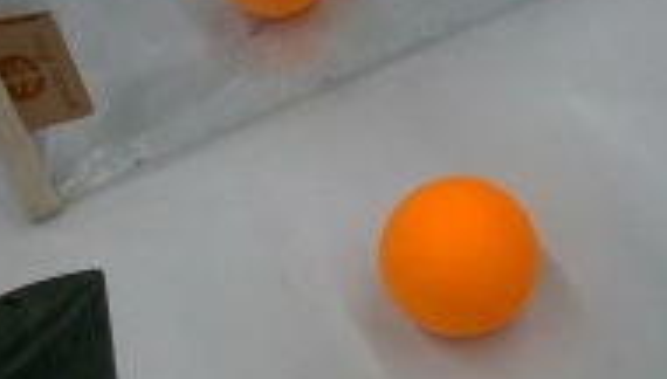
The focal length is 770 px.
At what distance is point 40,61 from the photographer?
0.665 ft

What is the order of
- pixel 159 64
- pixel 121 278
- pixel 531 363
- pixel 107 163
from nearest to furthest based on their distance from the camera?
pixel 531 363, pixel 121 278, pixel 107 163, pixel 159 64

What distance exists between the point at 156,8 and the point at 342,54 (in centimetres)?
6.9

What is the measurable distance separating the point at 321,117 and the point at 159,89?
0.177 feet

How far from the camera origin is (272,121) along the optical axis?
24.4cm

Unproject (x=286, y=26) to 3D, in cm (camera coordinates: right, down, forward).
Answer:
(-1.5, -5.5, 26.6)

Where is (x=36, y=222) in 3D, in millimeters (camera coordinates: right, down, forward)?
(-85, 10, 230)

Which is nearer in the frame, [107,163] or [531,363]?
[531,363]

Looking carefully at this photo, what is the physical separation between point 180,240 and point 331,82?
2.79 inches

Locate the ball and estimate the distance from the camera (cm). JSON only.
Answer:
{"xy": [458, 257], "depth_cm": 17.4}

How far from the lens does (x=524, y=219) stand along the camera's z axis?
0.182m

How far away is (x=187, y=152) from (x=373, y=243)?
6.6 cm

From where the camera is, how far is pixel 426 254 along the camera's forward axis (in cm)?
17.7

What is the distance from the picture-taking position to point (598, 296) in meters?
0.200

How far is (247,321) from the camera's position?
0.206 meters

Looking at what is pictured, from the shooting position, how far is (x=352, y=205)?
22.3cm

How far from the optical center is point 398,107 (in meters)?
0.243

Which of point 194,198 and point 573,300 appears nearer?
point 573,300
